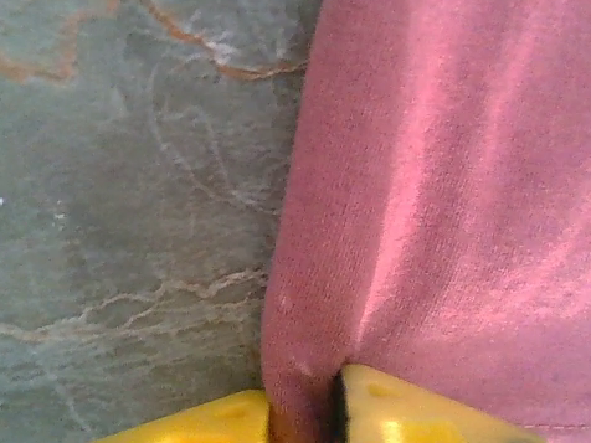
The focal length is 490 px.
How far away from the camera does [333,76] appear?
0.233 feet

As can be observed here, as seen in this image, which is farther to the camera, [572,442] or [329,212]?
[572,442]

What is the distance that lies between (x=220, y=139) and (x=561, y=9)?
5.6 cm

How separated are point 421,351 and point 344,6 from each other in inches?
2.48

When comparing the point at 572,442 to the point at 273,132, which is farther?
the point at 572,442

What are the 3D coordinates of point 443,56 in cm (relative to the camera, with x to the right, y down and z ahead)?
(2.3, -2.5, 7.4)

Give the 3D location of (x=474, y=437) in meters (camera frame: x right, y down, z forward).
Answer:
(0.025, 0.030, 0.067)

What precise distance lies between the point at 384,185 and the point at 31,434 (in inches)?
3.00

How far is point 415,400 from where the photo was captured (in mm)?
76

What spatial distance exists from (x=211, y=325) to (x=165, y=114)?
1.44 inches

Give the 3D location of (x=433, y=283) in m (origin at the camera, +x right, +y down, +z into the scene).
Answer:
(0.025, 0.011, 0.088)

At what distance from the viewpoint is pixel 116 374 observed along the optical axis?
8.5cm

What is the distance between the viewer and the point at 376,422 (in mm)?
70

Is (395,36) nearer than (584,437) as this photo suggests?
Yes

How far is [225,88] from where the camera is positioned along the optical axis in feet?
0.23

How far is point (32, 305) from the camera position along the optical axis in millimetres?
79

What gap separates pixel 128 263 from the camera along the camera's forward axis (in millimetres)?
78

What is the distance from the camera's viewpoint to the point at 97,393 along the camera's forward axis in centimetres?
8.6

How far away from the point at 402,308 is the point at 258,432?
34 mm

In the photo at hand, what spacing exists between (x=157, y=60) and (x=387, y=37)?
0.03 m

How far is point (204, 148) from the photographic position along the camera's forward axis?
2.89 inches
